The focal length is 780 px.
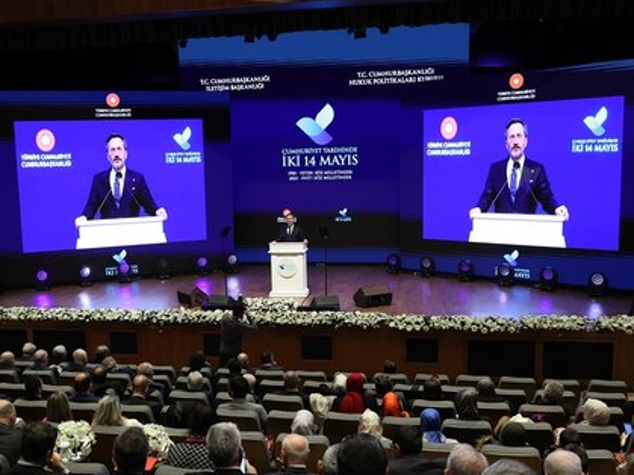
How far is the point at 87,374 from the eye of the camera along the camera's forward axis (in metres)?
7.11

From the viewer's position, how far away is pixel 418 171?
15414 mm

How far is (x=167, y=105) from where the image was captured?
15276 millimetres

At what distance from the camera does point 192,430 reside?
16.3ft

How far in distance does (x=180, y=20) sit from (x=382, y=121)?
4701 mm

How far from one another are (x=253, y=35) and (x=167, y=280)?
491 centimetres

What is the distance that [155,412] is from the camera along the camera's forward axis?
6.46m

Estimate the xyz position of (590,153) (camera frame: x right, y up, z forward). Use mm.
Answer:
(4415, 1347, 13131)

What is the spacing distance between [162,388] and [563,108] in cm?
887

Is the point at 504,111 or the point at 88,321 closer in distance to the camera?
the point at 88,321

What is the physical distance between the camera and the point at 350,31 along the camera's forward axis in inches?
546

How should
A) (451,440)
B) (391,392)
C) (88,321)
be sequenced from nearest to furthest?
(451,440), (391,392), (88,321)

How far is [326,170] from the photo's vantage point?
16.4 meters

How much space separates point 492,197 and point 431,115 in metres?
2.01

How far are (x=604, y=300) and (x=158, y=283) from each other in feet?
25.7

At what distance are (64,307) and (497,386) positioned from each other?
665cm

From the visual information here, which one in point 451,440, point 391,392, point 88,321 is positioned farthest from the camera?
point 88,321

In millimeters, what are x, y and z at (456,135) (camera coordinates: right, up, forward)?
(2543, 1870, 14720)

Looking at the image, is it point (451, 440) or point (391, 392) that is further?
point (391, 392)

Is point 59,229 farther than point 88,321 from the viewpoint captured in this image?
Yes

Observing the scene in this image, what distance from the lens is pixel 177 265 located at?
51.1 ft

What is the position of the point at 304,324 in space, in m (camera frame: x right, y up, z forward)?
(-0.17, -1.18, 10.50)

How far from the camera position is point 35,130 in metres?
14.2
